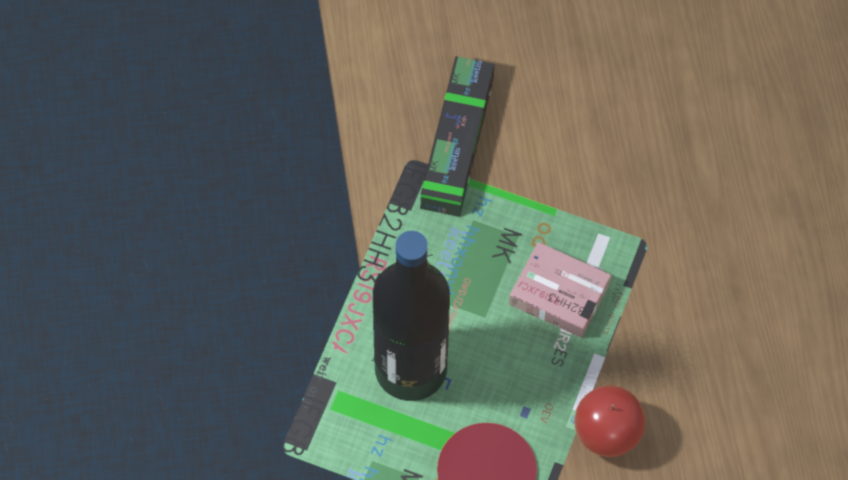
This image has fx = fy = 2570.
Looking at this photo, what's the depth of the box at column 559, row 289?
[A] 2.7m
[B] 5.2m
[C] 10.0m
[D] 19.3m
[A]
What is the true 3D distance from the spot at column 202, row 128 to the box at column 559, row 289?
[A] 1.7m
[B] 1.0m
[B]
Give the depth of the bottle at column 411, row 322 relative to the camera.
[A] 2.5m
[B] 5.0m
[A]
Could you tell me how far apart the bottle at column 411, row 322 and the spot at column 490, row 472 really are?
[A] 0.2m
[B] 0.1m
[A]
How much distance lies between the spot at column 373, row 384 and the spot at column 174, row 407, point to point?
[A] 0.7m
[B] 0.2m
[C] 1.6m
[D] 0.3m
[A]
At what distance from the camera does the spot at column 501, row 437 appear?
[A] 10.4m
[B] 5.2m
[C] 2.6m
[D] 20.7m
[C]
distance from the spot at column 599, row 274 to the spot at column 501, row 437? A rough figure will do.
0.2m
Estimate the camera's range to the spot at column 490, row 472.
[A] 4.5m
[B] 2.6m
[B]
